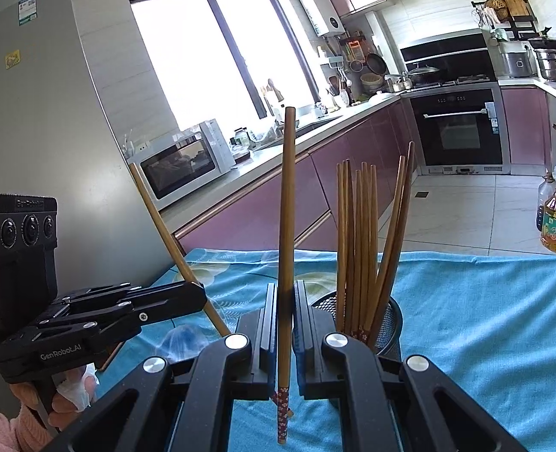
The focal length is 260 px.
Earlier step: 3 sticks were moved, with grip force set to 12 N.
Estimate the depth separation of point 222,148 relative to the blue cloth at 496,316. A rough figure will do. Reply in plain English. Close to 0.9 m.
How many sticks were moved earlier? 3 sticks were moved earlier.
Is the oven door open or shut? Shut
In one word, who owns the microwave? I can't tell from the photo.
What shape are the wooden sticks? Long and thin
